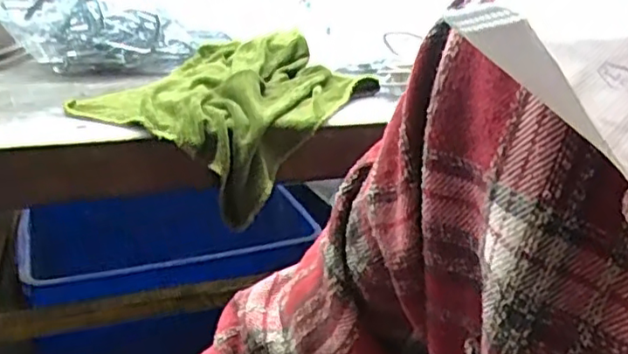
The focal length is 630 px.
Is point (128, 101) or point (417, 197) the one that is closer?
point (417, 197)

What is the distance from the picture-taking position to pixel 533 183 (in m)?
0.23

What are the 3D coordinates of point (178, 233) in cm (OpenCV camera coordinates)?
(-26.2, 11.0, 123.0)

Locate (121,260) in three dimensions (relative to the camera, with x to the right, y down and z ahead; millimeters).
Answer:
(-370, 160, 1224)

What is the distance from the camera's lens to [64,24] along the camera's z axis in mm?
714

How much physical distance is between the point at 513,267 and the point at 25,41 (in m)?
0.67

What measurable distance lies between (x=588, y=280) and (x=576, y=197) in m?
0.03

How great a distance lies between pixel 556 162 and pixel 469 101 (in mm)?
44

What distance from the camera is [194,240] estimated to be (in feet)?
4.11

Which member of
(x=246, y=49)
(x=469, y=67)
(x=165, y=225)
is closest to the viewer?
(x=469, y=67)

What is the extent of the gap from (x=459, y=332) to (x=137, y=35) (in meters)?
0.55

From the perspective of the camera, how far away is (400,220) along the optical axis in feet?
0.95

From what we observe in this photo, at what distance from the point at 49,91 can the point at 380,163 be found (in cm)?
42.2

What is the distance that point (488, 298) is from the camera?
246mm

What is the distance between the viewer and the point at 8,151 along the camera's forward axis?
0.47 meters

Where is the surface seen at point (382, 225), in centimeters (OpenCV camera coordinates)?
(3.3, 2.3, 30.0)

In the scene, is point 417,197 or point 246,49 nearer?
point 417,197

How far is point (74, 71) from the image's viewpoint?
689 millimetres

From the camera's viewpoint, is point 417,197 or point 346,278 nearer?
point 417,197

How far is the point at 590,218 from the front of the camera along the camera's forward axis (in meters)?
0.23

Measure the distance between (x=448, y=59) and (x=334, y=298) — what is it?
0.452 ft

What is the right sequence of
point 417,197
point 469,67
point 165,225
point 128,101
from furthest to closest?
1. point 165,225
2. point 128,101
3. point 417,197
4. point 469,67

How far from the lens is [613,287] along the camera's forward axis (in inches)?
8.97
